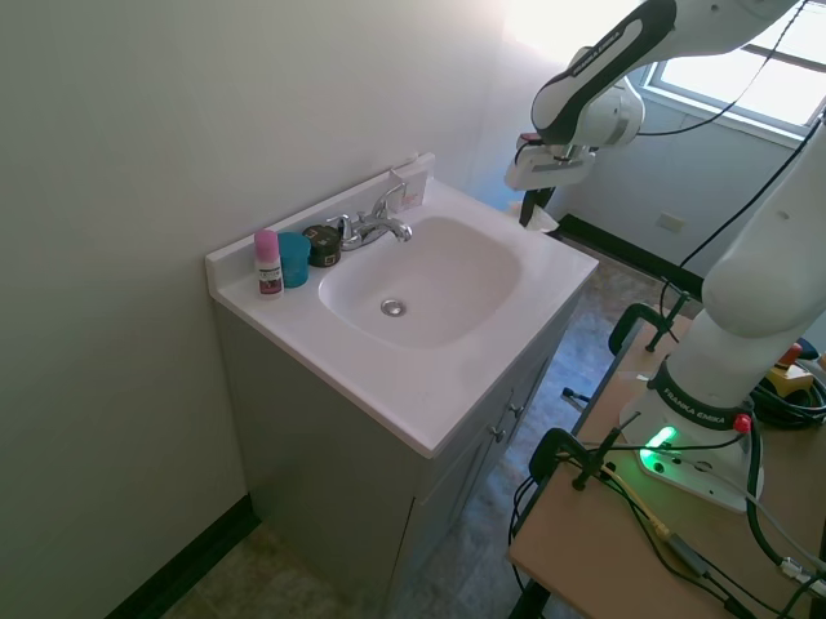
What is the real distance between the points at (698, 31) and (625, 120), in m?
0.183
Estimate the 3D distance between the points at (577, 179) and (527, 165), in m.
0.166
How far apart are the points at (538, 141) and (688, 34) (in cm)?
31.4
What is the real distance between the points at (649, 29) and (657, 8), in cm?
2.3
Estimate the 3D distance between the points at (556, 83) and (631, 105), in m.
0.126
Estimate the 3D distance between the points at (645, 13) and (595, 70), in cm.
8.6
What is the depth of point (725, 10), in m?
0.575
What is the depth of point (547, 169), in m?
0.945
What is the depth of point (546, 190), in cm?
100.4
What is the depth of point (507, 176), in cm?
93.5
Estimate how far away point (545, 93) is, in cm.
76.8
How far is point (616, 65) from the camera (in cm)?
66.3
